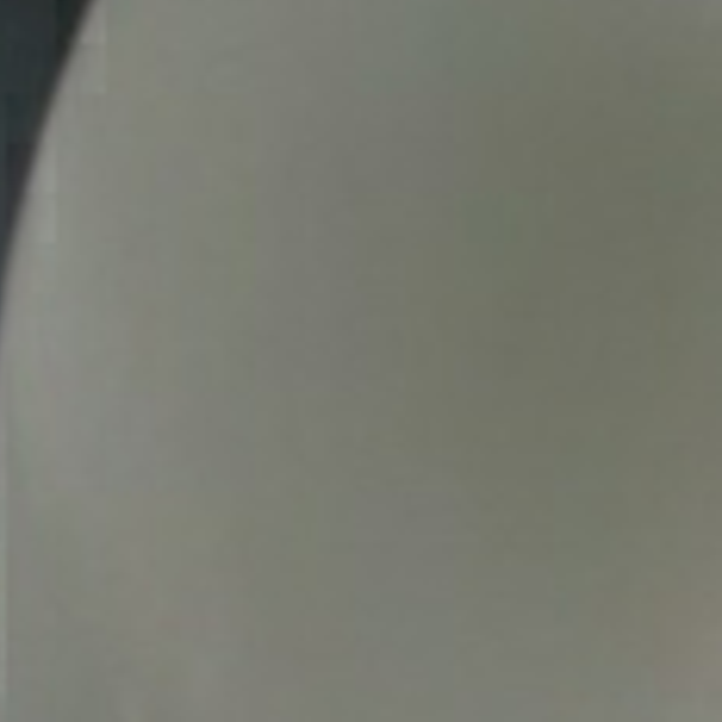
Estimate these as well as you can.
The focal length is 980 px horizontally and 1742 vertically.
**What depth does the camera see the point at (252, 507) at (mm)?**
Around 70mm

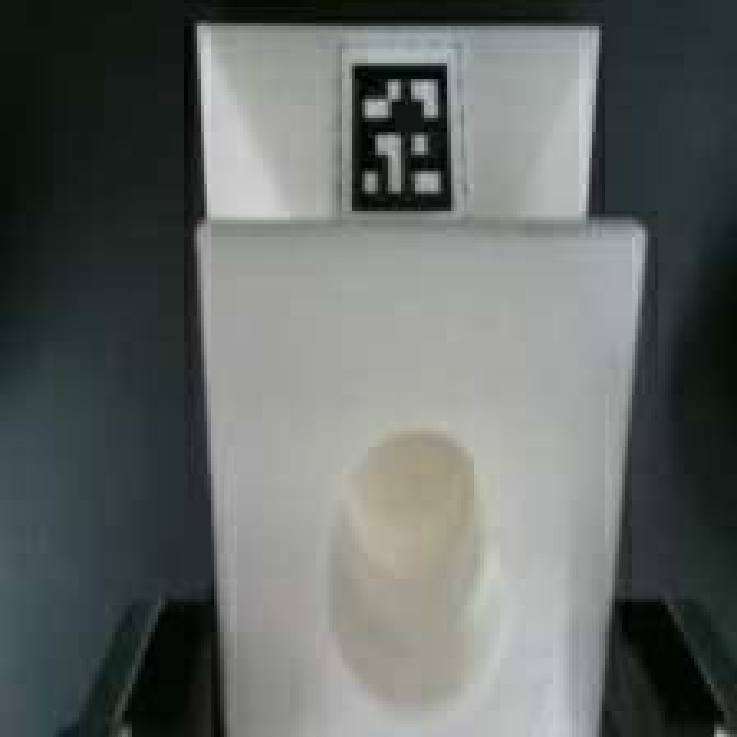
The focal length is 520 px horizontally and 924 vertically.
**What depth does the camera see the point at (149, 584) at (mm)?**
Around 145mm

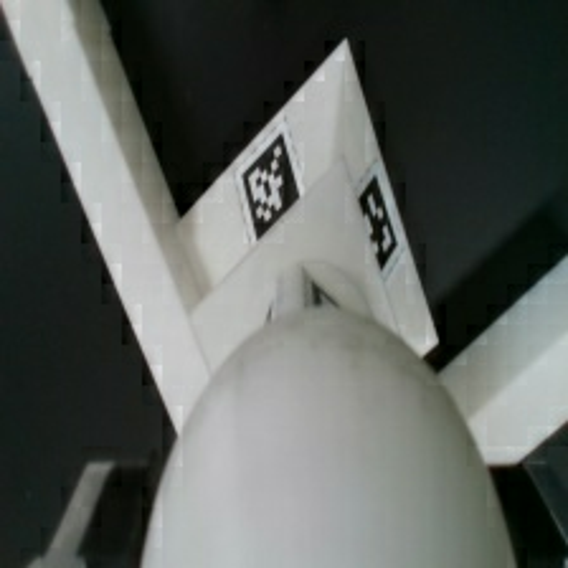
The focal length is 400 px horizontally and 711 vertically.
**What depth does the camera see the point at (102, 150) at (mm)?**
Around 154mm

